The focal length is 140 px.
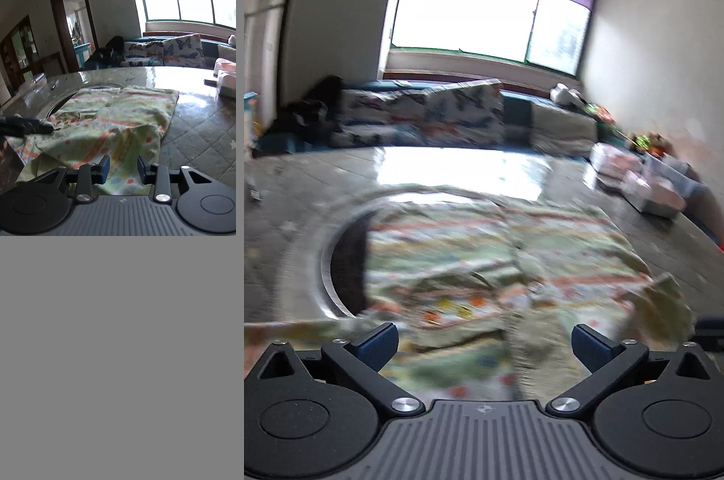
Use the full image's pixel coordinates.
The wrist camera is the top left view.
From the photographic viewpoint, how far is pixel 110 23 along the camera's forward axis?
1.819m

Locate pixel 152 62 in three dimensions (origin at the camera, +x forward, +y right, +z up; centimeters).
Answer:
(161.2, 44.1, 72.6)

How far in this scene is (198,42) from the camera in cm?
136.1

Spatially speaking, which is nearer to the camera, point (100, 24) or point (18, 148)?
point (18, 148)

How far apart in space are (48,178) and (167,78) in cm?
45.8

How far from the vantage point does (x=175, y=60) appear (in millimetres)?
1552

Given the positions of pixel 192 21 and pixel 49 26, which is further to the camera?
pixel 49 26

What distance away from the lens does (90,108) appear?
36.0 cm

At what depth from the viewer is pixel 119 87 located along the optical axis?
440 millimetres

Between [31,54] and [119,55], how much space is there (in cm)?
239.8

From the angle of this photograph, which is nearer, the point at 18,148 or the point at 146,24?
the point at 18,148

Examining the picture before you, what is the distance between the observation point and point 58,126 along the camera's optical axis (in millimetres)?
315

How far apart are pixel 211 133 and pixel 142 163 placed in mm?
186

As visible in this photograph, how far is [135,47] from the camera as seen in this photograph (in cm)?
174.8

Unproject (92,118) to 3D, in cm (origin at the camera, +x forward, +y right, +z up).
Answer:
(31.7, -6.1, -0.2)

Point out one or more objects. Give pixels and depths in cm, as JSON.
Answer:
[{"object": "quilted grey cover", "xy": [214, 135], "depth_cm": 20.3}, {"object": "light green shirt", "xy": [116, 112], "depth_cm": 31.3}]

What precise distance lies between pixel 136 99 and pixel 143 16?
8.094ft

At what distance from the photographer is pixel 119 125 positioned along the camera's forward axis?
268 mm
